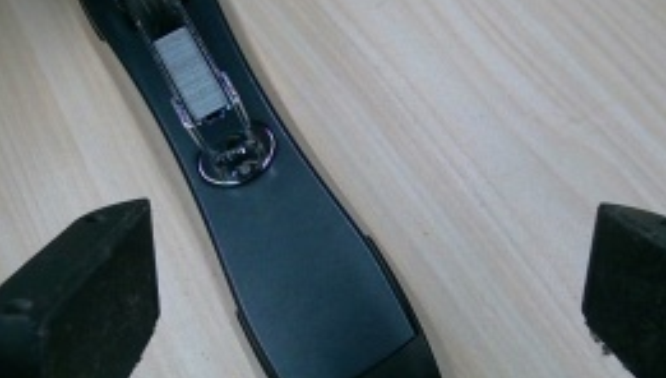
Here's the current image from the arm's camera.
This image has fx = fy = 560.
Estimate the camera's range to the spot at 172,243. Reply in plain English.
The spot at 172,243 sits 199 mm from the camera.
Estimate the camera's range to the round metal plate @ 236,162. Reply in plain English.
The round metal plate @ 236,162 sits 190 mm from the camera.
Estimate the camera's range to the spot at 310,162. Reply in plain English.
The spot at 310,162 sits 206 mm from the camera.
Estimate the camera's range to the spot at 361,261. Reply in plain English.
The spot at 361,261 sits 176 mm from the camera.
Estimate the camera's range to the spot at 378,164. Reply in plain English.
The spot at 378,164 sits 204 mm from the camera.
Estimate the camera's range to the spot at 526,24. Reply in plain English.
The spot at 526,24 sits 219 mm from the camera.
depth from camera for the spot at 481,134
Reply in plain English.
The distance from the camera to the spot at 481,134 is 204 mm.
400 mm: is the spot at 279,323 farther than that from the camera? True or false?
false
